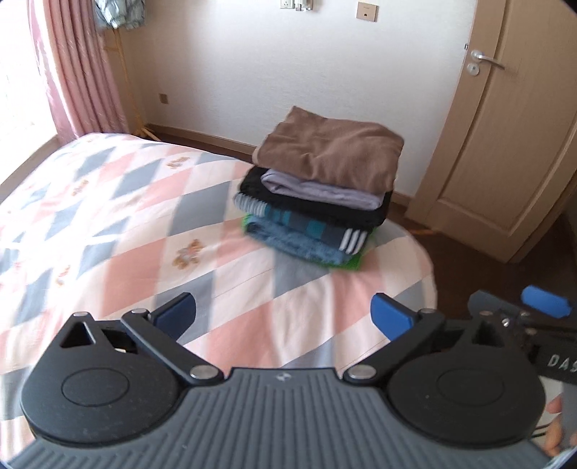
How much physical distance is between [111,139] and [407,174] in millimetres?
1512

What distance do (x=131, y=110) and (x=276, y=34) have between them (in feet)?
4.254

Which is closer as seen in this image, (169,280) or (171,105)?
(169,280)

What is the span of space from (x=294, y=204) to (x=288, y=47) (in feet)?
3.758

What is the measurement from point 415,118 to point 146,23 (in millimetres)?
1855

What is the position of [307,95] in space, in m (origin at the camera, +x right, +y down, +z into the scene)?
(0.125, -0.745, 1.344)

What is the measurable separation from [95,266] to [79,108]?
4.864ft

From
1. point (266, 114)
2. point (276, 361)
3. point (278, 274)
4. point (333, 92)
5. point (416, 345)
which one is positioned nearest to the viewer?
point (416, 345)

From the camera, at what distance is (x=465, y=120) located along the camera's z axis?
943 mm

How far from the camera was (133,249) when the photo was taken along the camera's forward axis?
1.788 feet

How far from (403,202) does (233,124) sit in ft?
3.955

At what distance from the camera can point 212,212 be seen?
0.642 m

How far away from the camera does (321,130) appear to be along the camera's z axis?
1.649 ft

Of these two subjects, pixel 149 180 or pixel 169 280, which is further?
pixel 149 180

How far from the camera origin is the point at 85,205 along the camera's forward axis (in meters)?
0.671

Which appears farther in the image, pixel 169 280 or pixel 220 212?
pixel 220 212

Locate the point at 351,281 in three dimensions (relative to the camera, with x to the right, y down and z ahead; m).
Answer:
(0.138, 0.102, 0.543)

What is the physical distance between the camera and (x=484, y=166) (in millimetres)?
1037

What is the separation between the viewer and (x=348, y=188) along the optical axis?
43.1 centimetres

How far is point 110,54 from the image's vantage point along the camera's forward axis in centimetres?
131.2

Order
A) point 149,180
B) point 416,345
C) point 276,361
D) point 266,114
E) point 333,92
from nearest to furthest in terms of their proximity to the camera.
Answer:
point 416,345 < point 276,361 < point 149,180 < point 333,92 < point 266,114

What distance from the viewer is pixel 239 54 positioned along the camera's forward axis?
1.304m

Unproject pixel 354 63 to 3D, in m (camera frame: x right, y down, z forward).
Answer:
(0.341, -0.824, 1.107)
